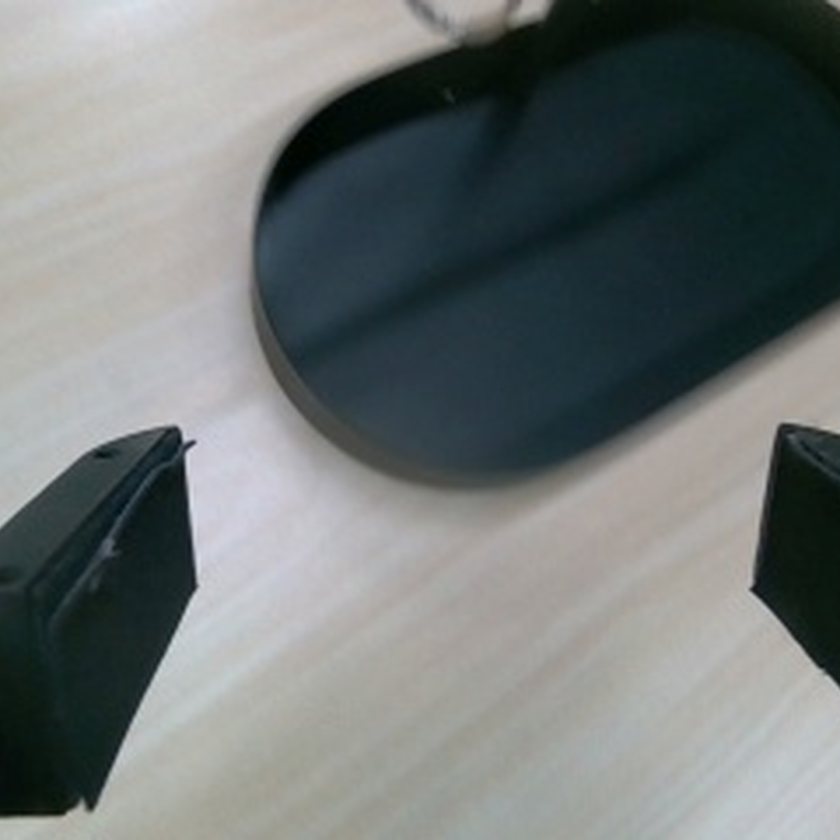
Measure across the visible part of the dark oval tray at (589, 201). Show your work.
Physical size ≈ 15.3 cm
Edge pixels: (498, 45), (675, 398)
Size in the image = √((675 − 498)² + (398 − 45)²) = 395 px
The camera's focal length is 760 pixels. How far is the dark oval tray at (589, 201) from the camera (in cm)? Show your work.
Depth = focal length × physical size ÷ size in the image = 760 × 15.3 ÷ 395 = 29.4 cm
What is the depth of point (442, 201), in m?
0.291
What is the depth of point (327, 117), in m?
0.263
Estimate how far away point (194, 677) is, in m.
0.227
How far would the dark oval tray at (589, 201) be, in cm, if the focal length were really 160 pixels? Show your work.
Depth = focal length × physical size ÷ size in the image = 160 × 15.3 ÷ 395 = 6.2 cm
